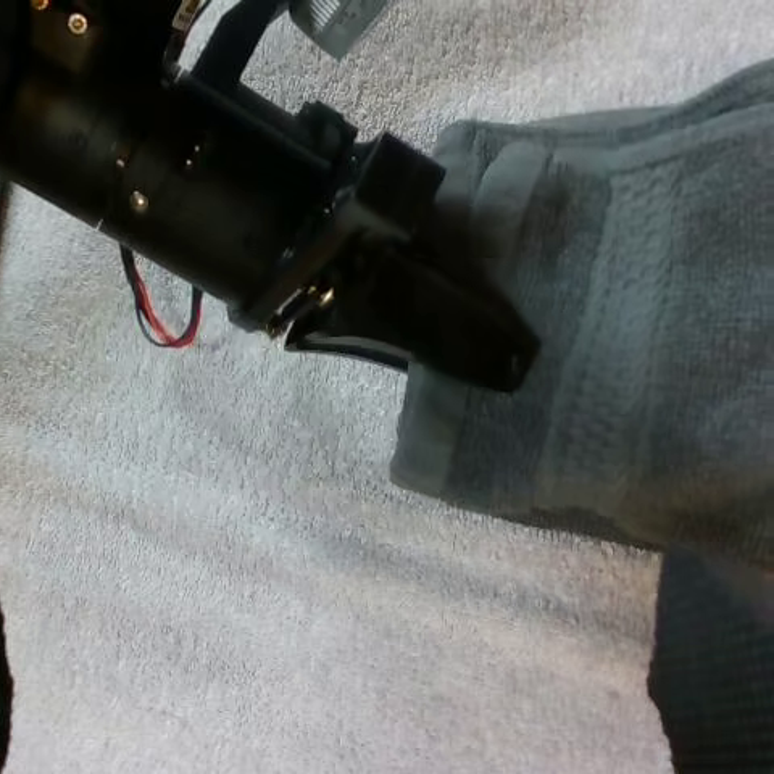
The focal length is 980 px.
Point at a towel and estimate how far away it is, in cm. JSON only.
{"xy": [621, 224], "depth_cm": 31.4}
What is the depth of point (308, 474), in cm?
39.3
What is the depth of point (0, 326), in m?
0.502
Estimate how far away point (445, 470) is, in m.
0.330
